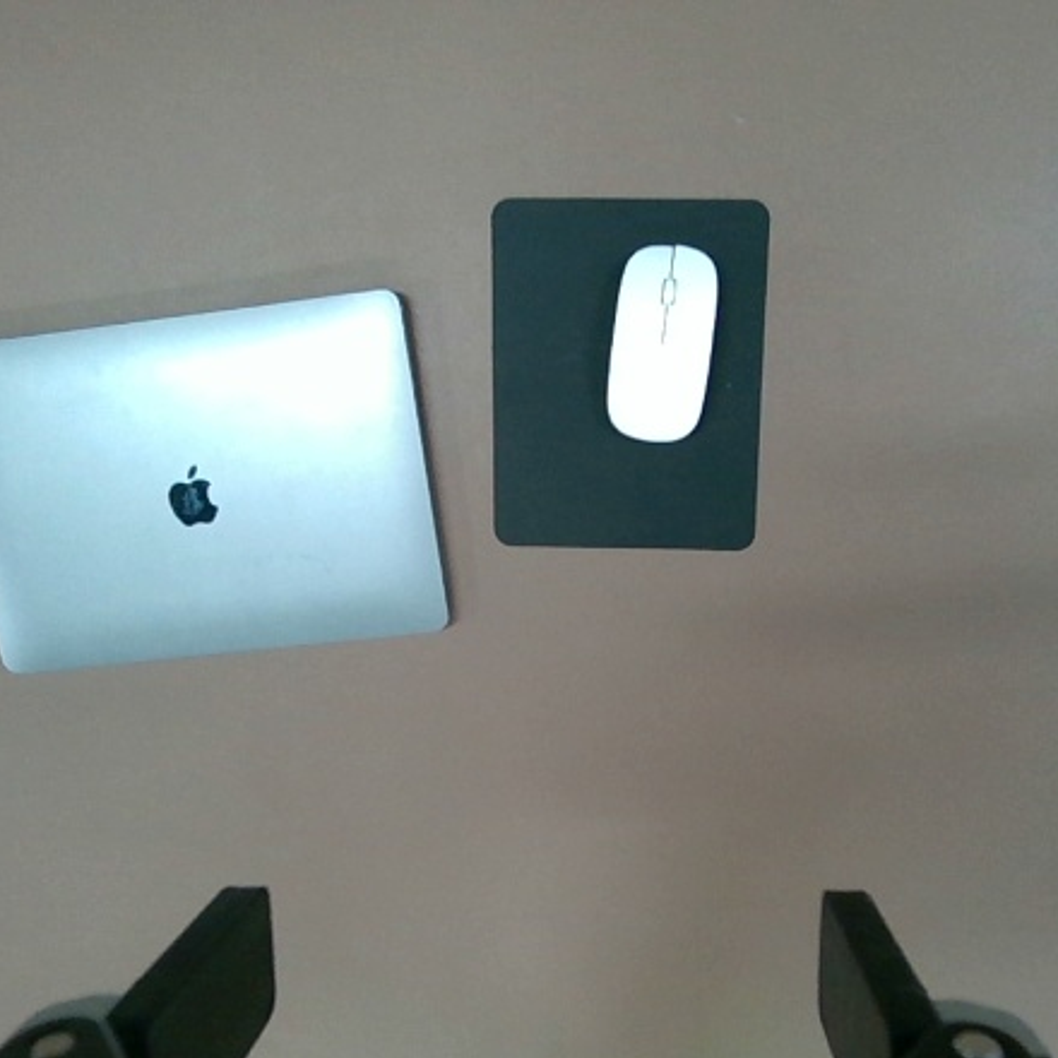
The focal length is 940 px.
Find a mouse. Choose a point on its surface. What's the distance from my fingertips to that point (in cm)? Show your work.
Where the fingertips would meet: at (545, 939), depth ≈ 16.4 cm
Mouse: at (669, 294), depth ≈ 54.0 cm
Ahead = object depth - fingertip depth = 54.0 - 16.4 = 37.6 cm
Right of the fingertips ≈ 4.8 cm
Down from the fingertips ≈ -23.2 cm
Straight-line distance = sqrt(ahead^2 + right^2 + down^2) = sqrt(37.6^2 + 4.8^2 + (-23.2)^2) = 44.4 cm
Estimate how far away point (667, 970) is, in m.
0.660
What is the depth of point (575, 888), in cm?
64.8
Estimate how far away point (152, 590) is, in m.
0.604
